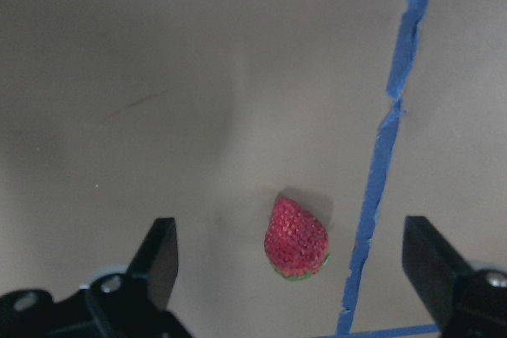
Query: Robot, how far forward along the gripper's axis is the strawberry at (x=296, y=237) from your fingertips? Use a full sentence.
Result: The fingertips would draw level with the strawberry at (x=296, y=237) after a forward move of 0.018 m.
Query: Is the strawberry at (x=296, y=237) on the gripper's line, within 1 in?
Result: yes
